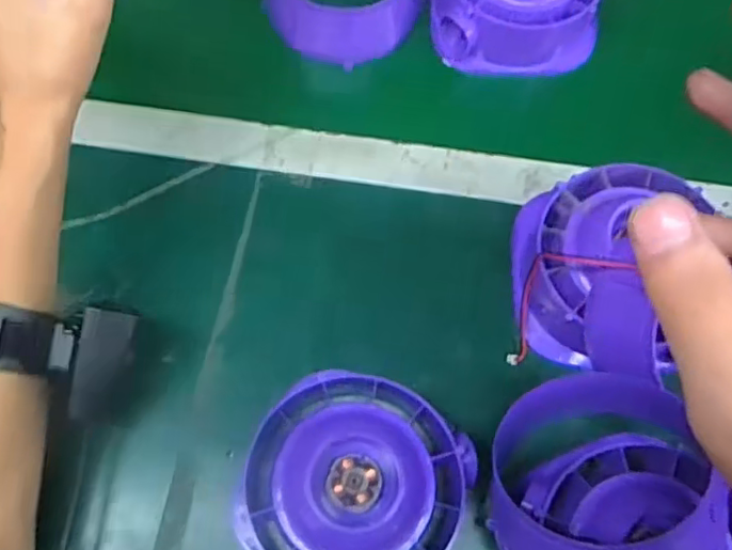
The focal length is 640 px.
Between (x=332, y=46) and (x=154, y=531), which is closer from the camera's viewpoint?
(x=154, y=531)

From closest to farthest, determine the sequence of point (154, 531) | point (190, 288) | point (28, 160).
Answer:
point (28, 160) → point (154, 531) → point (190, 288)

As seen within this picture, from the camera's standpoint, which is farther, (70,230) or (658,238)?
(70,230)

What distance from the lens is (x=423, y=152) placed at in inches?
19.83

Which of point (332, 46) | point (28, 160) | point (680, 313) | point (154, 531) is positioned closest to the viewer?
point (680, 313)

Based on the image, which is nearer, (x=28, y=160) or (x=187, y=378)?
(x=28, y=160)

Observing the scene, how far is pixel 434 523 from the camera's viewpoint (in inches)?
14.39

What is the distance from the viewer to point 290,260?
18.52 inches

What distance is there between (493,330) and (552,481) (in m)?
0.12

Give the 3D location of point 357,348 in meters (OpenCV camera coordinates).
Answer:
(-0.006, 0.053, 0.459)

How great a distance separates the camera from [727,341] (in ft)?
0.53

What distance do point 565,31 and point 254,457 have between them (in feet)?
1.36

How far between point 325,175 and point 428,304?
0.413ft

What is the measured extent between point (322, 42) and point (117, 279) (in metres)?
0.26

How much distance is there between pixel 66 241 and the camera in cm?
46.8

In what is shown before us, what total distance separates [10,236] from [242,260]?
0.522ft

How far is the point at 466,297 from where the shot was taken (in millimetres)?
472

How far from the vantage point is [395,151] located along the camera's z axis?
504 millimetres

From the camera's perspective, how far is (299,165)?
0.50 m

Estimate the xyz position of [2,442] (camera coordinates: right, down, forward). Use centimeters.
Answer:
(-19.9, 9.2, 34.0)

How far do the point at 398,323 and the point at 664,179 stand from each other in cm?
20.5

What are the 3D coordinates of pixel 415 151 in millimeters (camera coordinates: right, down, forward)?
(38, -94, 504)

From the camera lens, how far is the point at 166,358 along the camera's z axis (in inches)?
17.27
